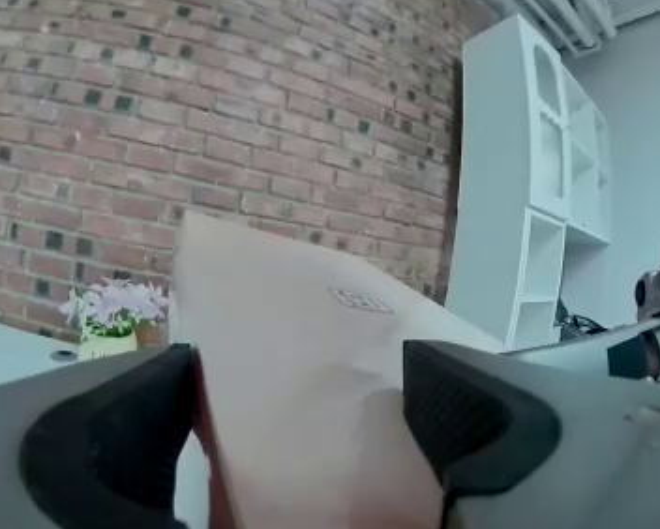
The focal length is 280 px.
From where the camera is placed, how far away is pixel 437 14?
0.856 m

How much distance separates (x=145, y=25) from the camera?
1.475 ft

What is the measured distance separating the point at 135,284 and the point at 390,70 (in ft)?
3.195

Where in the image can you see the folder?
[310,430]

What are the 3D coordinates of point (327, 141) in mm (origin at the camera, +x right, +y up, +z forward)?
(-3, 335, 724)

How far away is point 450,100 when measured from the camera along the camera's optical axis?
924 millimetres

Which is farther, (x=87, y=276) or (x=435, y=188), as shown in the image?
(x=435, y=188)

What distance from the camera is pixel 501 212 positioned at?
2.472 feet

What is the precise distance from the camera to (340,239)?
2.579 ft

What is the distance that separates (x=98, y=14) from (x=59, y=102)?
259 mm

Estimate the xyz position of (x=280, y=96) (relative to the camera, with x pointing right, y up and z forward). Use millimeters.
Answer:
(-124, 436, 643)

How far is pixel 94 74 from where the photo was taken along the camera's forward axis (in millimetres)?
427

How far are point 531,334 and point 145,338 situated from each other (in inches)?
44.06

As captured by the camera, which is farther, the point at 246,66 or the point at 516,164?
the point at 516,164

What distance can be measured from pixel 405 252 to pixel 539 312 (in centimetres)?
49.2

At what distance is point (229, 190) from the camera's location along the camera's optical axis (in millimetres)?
629

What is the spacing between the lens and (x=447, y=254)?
991 millimetres

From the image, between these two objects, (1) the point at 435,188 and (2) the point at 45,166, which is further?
(1) the point at 435,188
